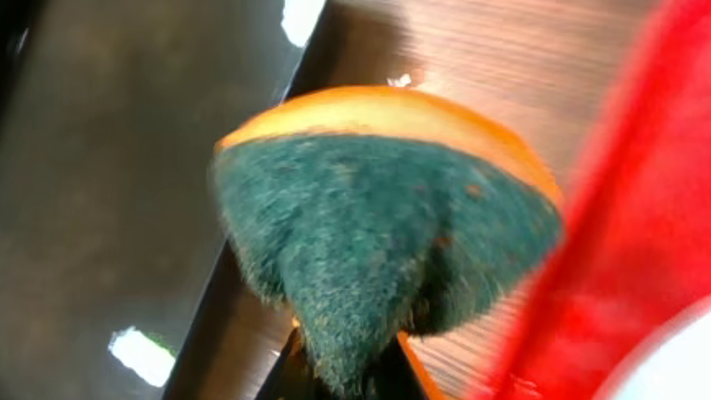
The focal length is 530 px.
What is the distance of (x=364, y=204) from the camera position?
7.8 cm

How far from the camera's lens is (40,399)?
25.8 cm

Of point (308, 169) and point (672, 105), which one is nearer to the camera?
point (308, 169)

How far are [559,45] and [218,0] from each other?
14.3 cm

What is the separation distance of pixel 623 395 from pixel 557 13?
128 millimetres

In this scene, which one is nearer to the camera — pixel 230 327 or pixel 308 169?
pixel 308 169

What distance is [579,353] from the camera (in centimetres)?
17.9

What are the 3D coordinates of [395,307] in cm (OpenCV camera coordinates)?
(0.6, 1.5, 7.6)

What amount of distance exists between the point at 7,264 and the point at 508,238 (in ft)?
0.894

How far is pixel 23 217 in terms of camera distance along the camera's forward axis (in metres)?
0.265

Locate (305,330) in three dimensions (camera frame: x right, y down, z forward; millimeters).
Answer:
(-7, 19, 80)

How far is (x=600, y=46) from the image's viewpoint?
0.590 feet

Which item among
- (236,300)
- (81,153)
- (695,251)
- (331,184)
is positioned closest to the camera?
(331,184)

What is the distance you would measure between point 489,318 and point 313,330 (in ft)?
0.419

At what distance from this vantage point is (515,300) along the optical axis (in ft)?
0.610

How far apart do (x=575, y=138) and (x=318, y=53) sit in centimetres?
9.9

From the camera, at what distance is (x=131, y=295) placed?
0.789 feet

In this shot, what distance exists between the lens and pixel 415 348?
199 millimetres

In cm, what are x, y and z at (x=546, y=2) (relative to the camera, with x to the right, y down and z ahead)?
(6.8, -7.0, 18.6)

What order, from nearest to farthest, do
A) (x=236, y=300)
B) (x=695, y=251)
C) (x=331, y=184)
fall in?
(x=331, y=184)
(x=695, y=251)
(x=236, y=300)

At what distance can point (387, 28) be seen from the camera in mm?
205

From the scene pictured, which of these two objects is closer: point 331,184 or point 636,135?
point 331,184
